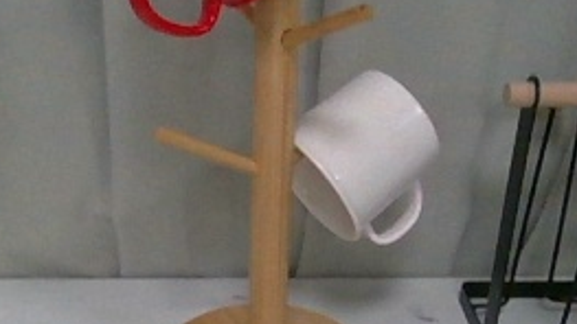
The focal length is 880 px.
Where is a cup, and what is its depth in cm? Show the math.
Position in the image: (365, 141)
Endpoints: (314, 215), (421, 108)
Span in the image = √((421 − 314)² + (215 − 108)²) = 151 px
Real span ≈ 8.2 cm
Depth = focal length × real span / span in the image = 880 × 8.2 / 151 = 47.8 cm
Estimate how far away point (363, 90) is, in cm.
46.1
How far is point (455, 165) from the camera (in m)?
0.562
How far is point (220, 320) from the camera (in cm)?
55.2
